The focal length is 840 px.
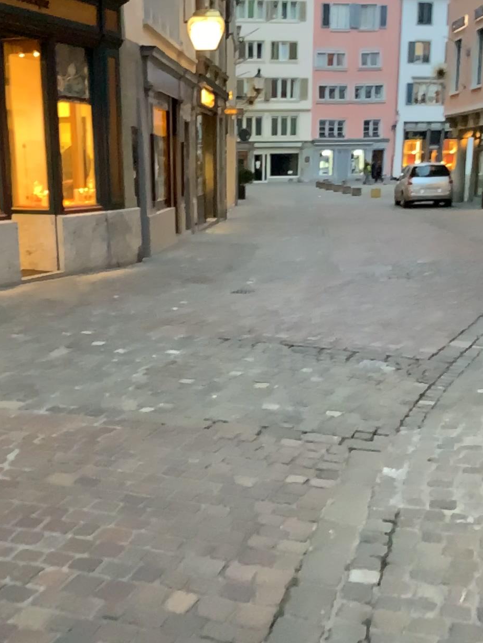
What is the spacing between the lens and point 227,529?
2.99m

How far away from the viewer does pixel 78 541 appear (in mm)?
2849

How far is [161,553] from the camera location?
278cm

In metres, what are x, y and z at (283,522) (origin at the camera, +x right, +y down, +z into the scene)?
(0.15, 0.75, 3.08)

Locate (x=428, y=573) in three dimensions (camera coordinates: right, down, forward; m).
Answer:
(0.61, 0.82, 2.70)

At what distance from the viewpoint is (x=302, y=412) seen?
4.52m

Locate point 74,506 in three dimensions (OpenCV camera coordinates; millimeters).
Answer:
(-637, 709, 3153)

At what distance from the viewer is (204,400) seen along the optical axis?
4651 millimetres

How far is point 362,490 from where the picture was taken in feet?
11.2

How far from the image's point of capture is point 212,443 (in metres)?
3.93

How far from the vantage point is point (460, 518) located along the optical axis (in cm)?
314

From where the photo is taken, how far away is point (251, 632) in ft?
7.61
